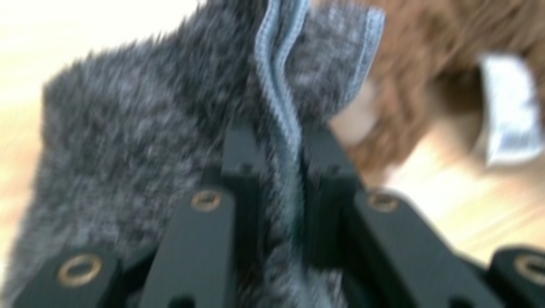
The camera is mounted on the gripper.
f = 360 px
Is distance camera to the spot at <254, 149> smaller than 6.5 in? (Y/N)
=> Y
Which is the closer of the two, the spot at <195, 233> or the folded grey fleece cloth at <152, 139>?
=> The spot at <195, 233>
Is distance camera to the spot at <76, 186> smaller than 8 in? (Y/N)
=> Y
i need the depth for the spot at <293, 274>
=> 3.6 in
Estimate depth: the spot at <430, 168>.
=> 8.7 in
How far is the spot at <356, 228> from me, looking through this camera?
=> 3.0 in
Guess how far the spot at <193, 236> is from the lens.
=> 2.6 in
